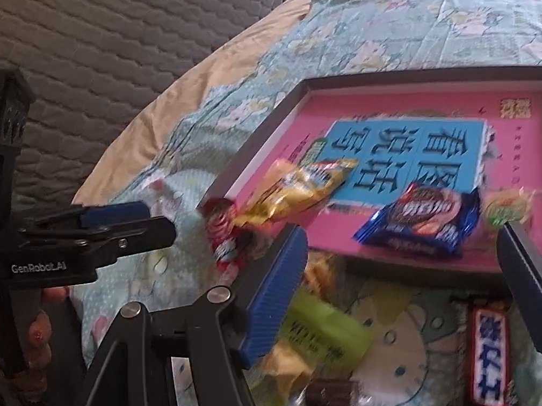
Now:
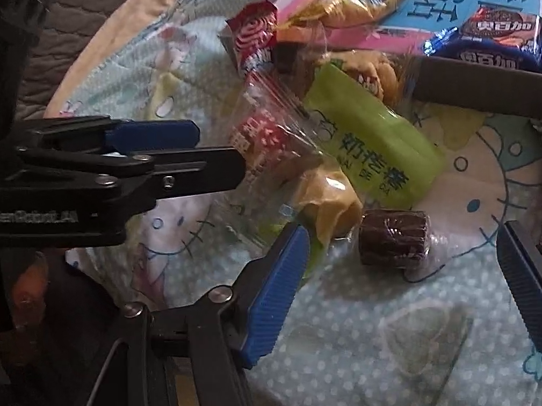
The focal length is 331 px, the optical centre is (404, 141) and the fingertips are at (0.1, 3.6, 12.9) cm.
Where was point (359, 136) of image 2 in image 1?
[303, 323]
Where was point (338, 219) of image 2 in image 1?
[292, 384]
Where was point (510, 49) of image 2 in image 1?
[426, 238]
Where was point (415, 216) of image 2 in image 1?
[343, 386]
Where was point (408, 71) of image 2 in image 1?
[338, 268]
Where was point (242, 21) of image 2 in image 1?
[209, 211]
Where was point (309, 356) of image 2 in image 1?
out of view
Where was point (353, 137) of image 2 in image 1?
[299, 323]
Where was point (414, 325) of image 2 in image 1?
out of view
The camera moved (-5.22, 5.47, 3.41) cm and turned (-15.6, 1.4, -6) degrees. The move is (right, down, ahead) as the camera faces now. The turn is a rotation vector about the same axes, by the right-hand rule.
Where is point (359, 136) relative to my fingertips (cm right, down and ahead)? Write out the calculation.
Match in image 1: (303, 323)
Lens distortion: too large to triangulate
Estimated depth ≈ 15.5 cm
Right of the camera = (x − centre x) × depth / focal length = (359 − 404) × 15.5 / 331 = -2.1 cm
Down from the camera = (y − centre y) × depth / focal length = (136 − 141) × 15.5 / 331 = -0.2 cm
Offset = (right, down, depth) − fingertips = (-2.1, -0.2, 15.5) − (0.1, 3.6, 12.9) = (-2.2, -3.8, 2.6) cm
Between the fingers? no
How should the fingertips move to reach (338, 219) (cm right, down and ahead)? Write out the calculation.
Match in image 1: (292, 384)
Lens distortion: too large to triangulate
Estimated depth ≈ 14.3 cm
Right of the camera = (x − centre x) × depth / focal length = (338 − 404) × 14.3 / 331 = -2.9 cm
Down from the camera = (y − centre y) × depth / focal length = (219 − 141) × 14.3 / 331 = 3.4 cm
Offset = (right, down, depth) − fingertips = (-2.9, 3.4, 14.3) − (0.1, 3.6, 12.9) = (-3.0, -0.2, 1.4) cm
Between the fingers? maybe
